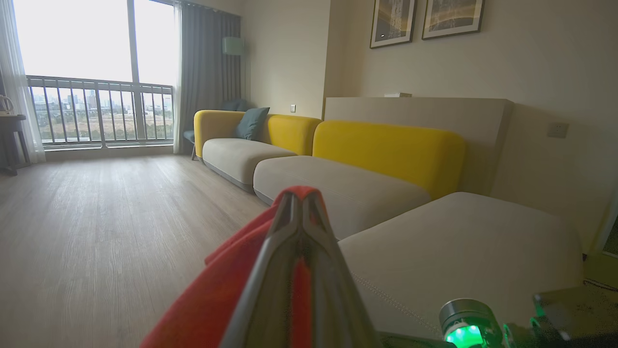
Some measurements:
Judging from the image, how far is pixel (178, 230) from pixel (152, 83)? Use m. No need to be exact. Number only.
2.9
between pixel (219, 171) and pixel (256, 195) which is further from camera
pixel (219, 171)
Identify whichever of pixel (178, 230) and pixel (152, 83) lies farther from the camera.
pixel (152, 83)
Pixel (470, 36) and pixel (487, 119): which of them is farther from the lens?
pixel (470, 36)
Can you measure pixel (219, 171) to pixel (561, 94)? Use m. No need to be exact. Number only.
2.7
